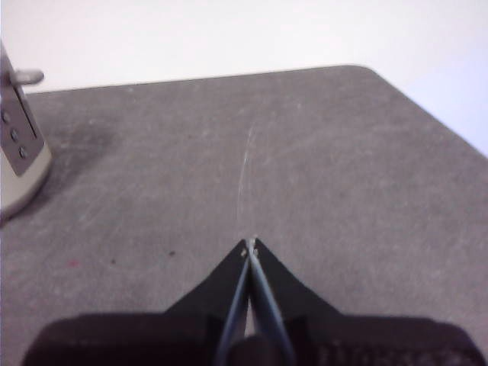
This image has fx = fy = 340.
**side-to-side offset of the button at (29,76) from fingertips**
229 mm left

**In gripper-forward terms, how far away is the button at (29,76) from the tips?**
~269 mm

